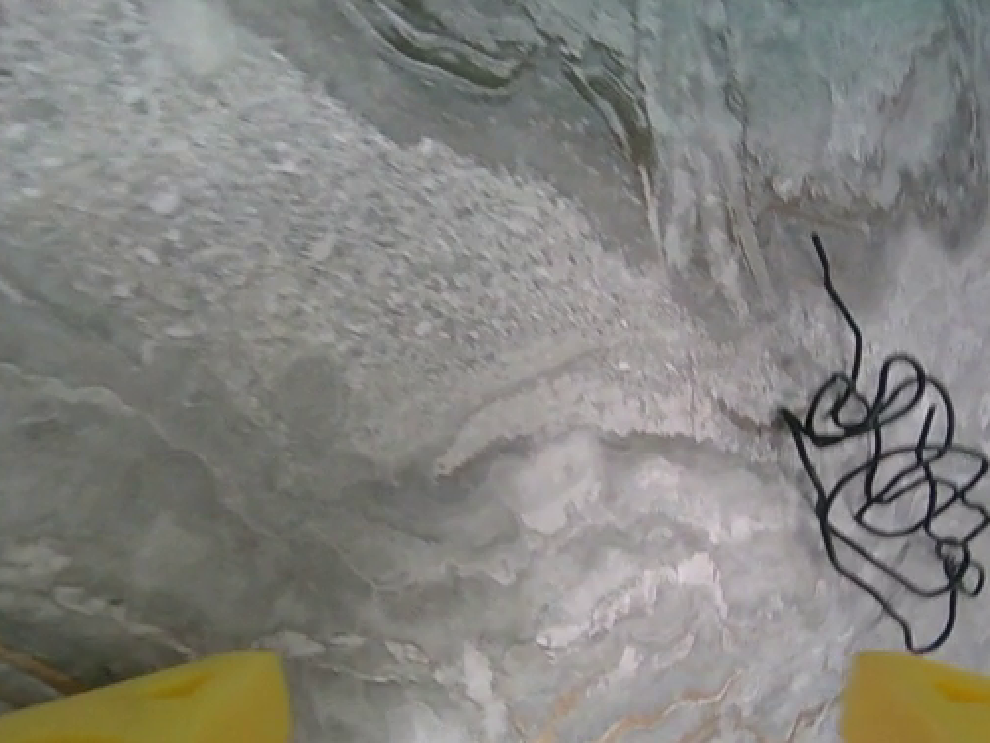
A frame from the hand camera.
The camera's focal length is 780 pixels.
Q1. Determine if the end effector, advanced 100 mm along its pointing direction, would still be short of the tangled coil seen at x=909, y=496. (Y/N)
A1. Y

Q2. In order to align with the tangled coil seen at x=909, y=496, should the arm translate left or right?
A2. right

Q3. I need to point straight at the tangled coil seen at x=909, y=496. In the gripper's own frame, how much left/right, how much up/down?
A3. 108 mm right, 58 mm down

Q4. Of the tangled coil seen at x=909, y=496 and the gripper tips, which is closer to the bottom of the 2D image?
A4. the gripper tips

